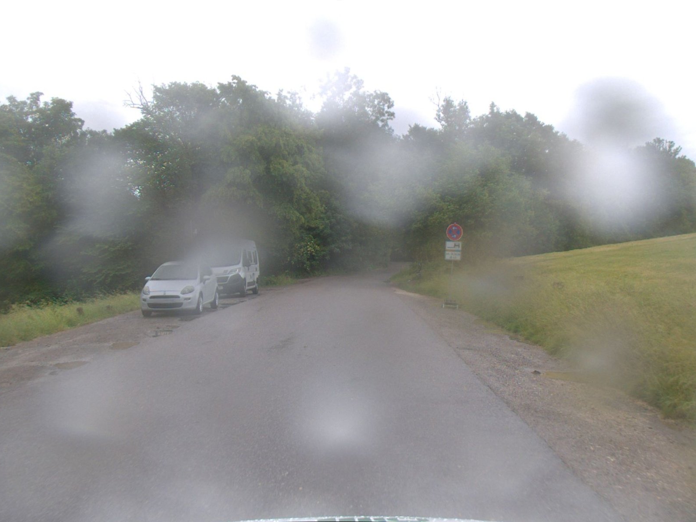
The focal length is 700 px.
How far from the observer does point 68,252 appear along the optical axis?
50714 millimetres

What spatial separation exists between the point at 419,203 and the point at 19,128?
3471cm

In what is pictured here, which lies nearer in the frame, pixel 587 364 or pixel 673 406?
pixel 673 406

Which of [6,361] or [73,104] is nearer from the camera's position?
[6,361]

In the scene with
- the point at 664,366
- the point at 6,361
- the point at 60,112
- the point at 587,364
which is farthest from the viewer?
the point at 60,112

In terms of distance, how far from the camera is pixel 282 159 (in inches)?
1813

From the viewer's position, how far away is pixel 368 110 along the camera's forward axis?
73573 mm

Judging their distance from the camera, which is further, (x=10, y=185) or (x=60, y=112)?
(x=60, y=112)

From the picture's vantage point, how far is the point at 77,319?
18.2m

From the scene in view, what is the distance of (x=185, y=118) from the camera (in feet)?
167

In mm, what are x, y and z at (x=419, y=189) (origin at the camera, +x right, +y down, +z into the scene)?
(3852, -3676, 37766)

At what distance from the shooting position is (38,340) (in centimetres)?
1391

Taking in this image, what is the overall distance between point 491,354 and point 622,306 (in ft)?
7.23

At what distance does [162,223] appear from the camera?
47.4 meters

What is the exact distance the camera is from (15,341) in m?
13.8

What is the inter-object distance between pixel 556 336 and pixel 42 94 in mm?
54235

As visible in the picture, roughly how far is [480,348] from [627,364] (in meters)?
2.79

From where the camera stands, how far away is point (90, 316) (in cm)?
1926

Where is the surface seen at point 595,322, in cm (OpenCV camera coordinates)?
(418, 99, 1194)

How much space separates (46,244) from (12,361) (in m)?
41.9

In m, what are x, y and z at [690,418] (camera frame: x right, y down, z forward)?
(3.70, 1.63, 7.67)

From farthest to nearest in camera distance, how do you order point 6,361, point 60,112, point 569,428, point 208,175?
point 60,112 > point 208,175 > point 6,361 > point 569,428

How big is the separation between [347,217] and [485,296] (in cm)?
4313
